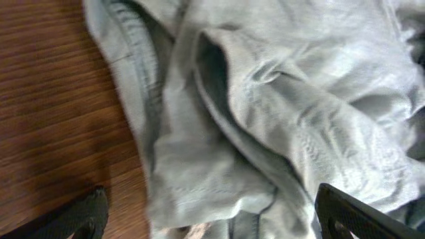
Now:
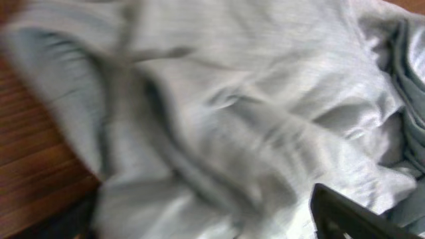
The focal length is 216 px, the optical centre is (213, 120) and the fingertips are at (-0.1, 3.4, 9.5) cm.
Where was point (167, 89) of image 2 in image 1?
[226, 54]
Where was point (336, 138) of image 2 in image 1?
[370, 121]
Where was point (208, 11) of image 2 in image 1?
out of view
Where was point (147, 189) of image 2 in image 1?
[195, 150]
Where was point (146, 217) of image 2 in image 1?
[196, 173]
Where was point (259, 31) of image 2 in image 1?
[299, 14]
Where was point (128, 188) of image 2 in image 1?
[178, 147]
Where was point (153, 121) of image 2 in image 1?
[202, 89]
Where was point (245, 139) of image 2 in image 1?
[284, 113]
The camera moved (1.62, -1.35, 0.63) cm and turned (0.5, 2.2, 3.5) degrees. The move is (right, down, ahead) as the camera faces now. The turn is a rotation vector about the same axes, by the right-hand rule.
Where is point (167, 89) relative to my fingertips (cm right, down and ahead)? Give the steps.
Match in image 1: (226, 54)
Lens distortion: small
Without the rotation = (226, 54) rotated by (-0.5, -2.2, -3.5) degrees = (214, 56)
Parallax in x = 214 - 167 = 47 px
Pixels from centre = 214 - 213 = 1 px
Depth = (focal length * move right - pixels from centre * move ahead) / parallax = (216 * 1.62 - 1 * 0.63) / 47 = (349.92 - 0.63) / 47 = 349.29 / 47 = 7.4 cm
Right of the camera = (x - centre x) * depth / focal length = (167 - 213) * 7.4 / 216 = -1.6 cm
Down from the camera = (y - centre y) * depth / focal length = (89 - 120) * 7.4 / 216 = -1.1 cm
Offset = (right, down, depth) - fingertips = (-1.6, -1.1, 7.4) - (-0.1, 3.4, 9.5) = (-1.5, -4.5, -2.1) cm
If I closed now, would that point be between the fingertips? no
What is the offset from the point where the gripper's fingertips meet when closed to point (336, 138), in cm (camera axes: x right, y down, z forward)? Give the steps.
Match in image 1: (370, 121)
Lens distortion: small
Without the rotation = (370, 121) rotated by (-0.5, -2.2, -3.5) degrees = (357, 114)
Parallax in y = 114 - 138 = -24 px
Pixels from centre = 114 - 120 = -6 px
Depth = (focal length * move down - pixels from centre * move ahead) / parallax = (216 * (-1.35) - (-6) * 0.63) / (-24) = (-291.6 - (-3.78)) / (-24) = -287.82 / (-24) = 12.0 cm
Right of the camera = (x - centre x) * depth / focal length = (336 - 213) * 12.0 / 216 = 6.8 cm
Down from the camera = (y - centre y) * depth / focal length = (138 - 120) * 12.0 / 216 = 1.0 cm
Offset = (right, down, depth) - fingertips = (6.8, 1.0, 12.0) - (-0.1, 3.4, 9.5) = (6.9, -2.4, 2.5) cm
If I closed now, would that point be between the fingertips? no
